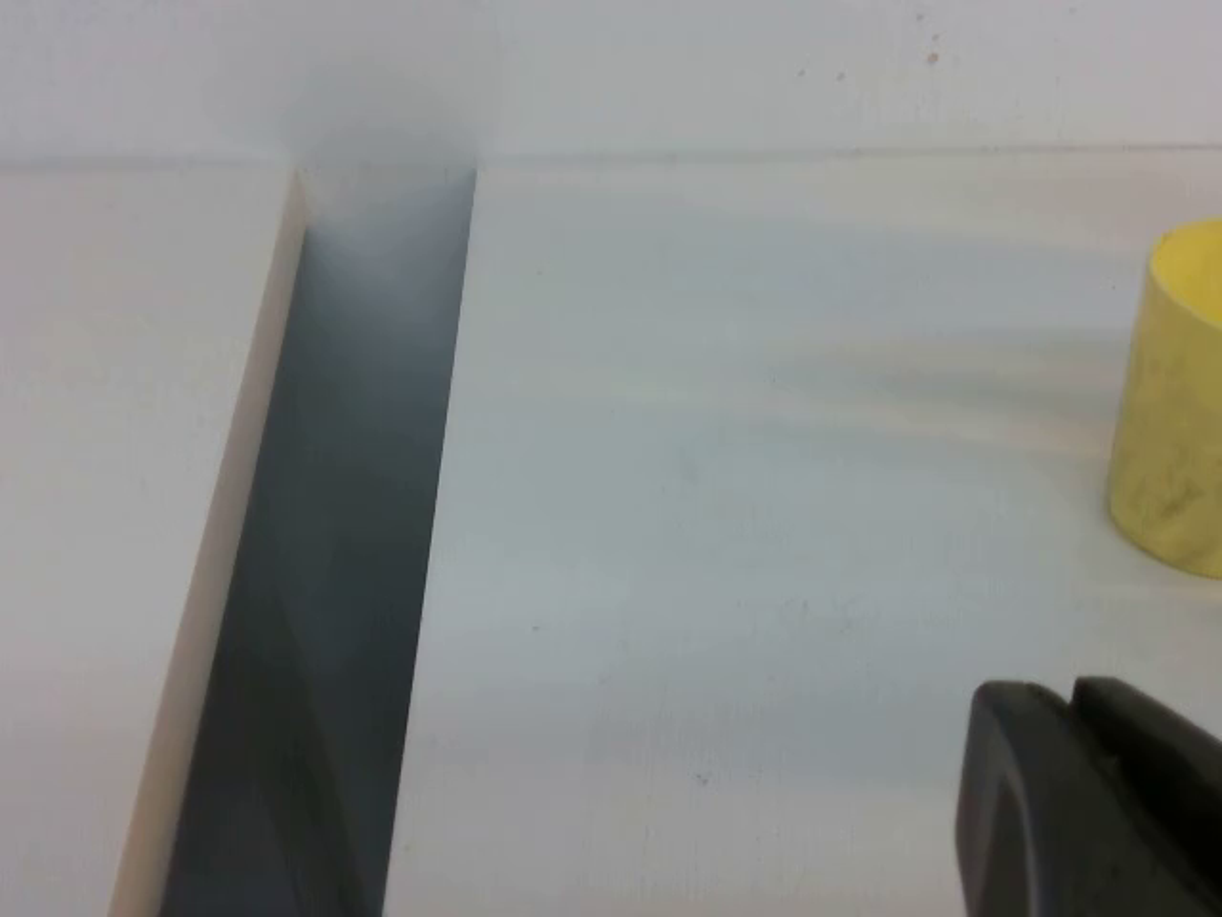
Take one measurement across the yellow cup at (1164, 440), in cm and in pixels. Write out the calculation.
Actual size ≈ 9.4 cm
Edge pixels: (1164, 234), (1164, 560)
Size in pixels = 560 - 234 = 326 px
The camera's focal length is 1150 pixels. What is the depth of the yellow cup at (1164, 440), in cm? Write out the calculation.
Distance from the camera = focal length · actual size / size in pixels = 1150 · 9.4 / 326 = 33.2 cm
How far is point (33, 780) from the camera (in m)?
0.294
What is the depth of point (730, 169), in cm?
55.4
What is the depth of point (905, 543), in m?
0.357
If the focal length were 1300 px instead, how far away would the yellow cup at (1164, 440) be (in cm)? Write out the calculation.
Distance from the camera = focal length · actual size / size in pixels = 1300 · 9.4 / 326 = 37.5 cm
